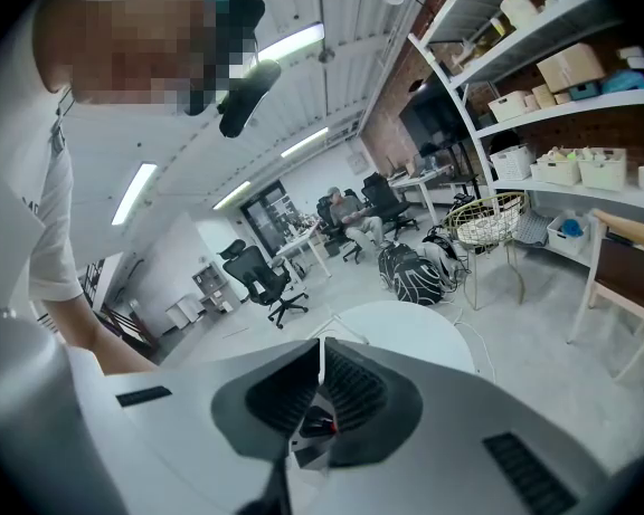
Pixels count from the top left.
Question: Work out whether point (x=277, y=322) or point (x=436, y=111) is the more distant one.
[a] point (x=436, y=111)
[b] point (x=277, y=322)
Answer: [b] point (x=277, y=322)

Question: Camera-to-point (x=277, y=209) range?
[a] 9.46 m
[b] 4.49 m
Answer: [b] 4.49 m

Question: Of point (x=247, y=173) and point (x=386, y=190), which has the smaller depth?
[a] point (x=247, y=173)
[b] point (x=386, y=190)
Answer: [b] point (x=386, y=190)

Question: How far from the camera would you say point (x=180, y=314) is?
[a] 1.14 m
[b] 1.98 m
[c] 3.43 m
Answer: [c] 3.43 m

